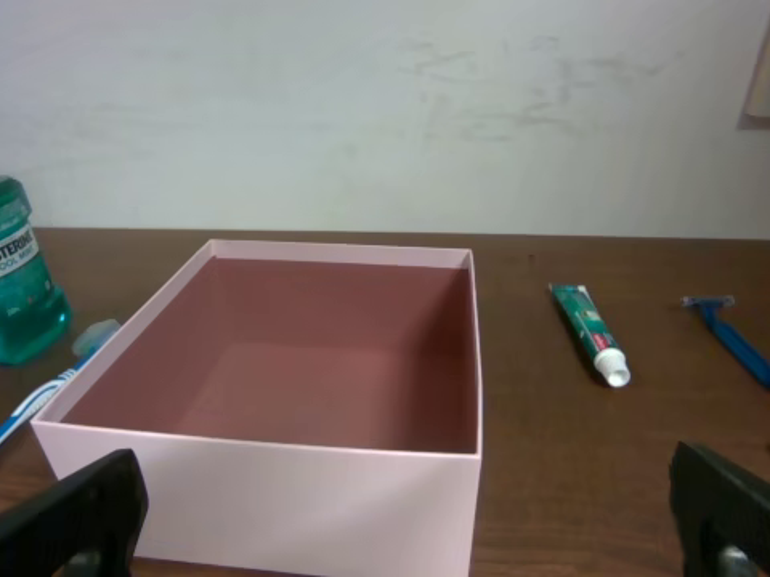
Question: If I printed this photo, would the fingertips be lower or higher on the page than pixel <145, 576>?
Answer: Higher.

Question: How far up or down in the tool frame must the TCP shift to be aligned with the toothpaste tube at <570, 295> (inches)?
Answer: Down by 5.1 inches.

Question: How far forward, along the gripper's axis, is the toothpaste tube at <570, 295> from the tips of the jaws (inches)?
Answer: 13.8 inches.

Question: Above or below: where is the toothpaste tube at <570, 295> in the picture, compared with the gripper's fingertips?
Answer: Above.

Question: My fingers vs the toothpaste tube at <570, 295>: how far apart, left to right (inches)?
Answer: Right by 6.2 inches.

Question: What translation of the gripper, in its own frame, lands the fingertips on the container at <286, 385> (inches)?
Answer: Left by 3.2 inches; down by 6.1 inches; forward by 9.7 inches.

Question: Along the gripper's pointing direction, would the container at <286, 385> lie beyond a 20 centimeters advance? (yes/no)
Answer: Yes.

